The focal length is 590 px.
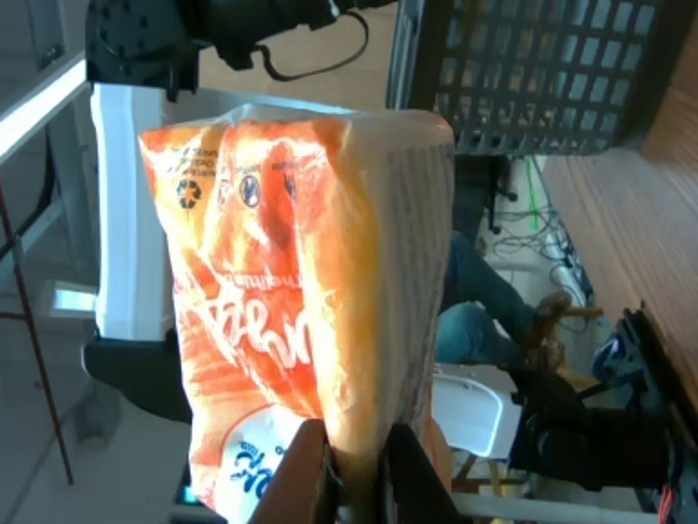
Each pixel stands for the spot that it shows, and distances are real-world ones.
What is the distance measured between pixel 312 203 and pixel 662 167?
2.020 ft

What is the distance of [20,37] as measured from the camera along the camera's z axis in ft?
11.851

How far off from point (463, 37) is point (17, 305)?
14.334 ft

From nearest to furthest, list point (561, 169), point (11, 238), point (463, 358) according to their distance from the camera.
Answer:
point (561, 169)
point (463, 358)
point (11, 238)

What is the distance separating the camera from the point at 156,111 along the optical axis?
390mm

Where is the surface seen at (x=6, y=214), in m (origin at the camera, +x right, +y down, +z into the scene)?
(-2.212, -0.309, 3.869)

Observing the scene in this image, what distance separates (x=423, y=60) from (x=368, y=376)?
1.773 ft

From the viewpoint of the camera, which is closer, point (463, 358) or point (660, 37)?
point (660, 37)

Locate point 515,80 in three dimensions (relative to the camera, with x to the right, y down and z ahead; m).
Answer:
(0.171, -0.186, 0.587)

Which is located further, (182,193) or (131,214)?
(131,214)

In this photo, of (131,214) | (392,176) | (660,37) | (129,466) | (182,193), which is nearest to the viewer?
(392,176)

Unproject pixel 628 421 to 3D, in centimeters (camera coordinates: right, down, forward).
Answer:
(23.5, 13.4, 48.8)

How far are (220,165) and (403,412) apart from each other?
0.049m

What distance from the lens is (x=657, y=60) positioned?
1.899 ft

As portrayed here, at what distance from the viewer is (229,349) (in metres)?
0.105

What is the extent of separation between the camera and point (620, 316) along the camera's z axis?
0.638 metres

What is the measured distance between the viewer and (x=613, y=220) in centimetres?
67.8

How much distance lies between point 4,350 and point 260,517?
4.804 m

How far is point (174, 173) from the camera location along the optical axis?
0.105 metres

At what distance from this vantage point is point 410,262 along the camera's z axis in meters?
0.081

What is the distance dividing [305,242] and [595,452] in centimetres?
47.8

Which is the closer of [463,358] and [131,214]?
[131,214]

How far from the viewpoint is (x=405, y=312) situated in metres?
0.081
